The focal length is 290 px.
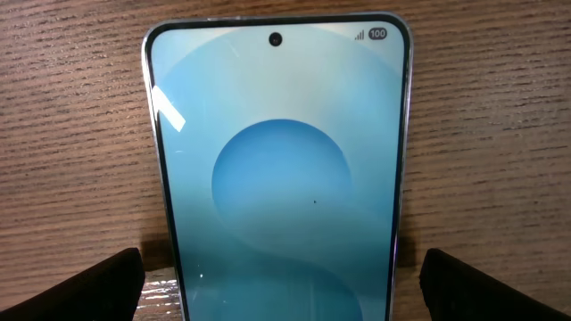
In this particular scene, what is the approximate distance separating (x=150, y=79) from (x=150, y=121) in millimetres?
15

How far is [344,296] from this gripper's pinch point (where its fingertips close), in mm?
23

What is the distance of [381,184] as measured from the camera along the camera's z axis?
3.37 inches

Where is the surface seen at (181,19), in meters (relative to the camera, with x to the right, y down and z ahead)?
(-0.029, -0.039, 0.080)

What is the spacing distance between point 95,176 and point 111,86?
0.095 ft

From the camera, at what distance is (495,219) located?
97 millimetres

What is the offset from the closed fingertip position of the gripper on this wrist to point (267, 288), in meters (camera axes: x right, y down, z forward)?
(-0.005, 0.008, -0.002)

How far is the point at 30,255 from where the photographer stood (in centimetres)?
9.8

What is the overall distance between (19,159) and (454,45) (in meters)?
0.136

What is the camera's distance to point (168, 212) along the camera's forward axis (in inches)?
3.43

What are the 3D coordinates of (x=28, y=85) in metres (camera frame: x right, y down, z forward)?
(-0.075, -0.022, 0.084)

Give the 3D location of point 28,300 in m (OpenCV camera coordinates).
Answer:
(-0.054, 0.029, 0.060)

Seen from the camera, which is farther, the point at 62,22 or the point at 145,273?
the point at 145,273

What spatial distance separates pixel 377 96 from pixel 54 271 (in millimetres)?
121

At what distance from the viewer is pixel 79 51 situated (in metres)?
0.081

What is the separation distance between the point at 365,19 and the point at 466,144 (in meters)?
0.050

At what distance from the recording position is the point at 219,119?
0.256 feet

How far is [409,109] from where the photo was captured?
8.7 centimetres

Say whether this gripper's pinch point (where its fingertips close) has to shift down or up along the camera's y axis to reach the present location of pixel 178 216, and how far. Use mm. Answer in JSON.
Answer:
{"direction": "up", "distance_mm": 17}

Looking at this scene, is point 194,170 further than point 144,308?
No

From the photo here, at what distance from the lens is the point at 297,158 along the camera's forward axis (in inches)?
3.24

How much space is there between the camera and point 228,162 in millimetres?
82

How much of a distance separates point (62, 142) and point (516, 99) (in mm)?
140

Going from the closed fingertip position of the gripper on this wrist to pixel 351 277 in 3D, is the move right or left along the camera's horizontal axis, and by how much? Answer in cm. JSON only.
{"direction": "right", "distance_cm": 2.2}
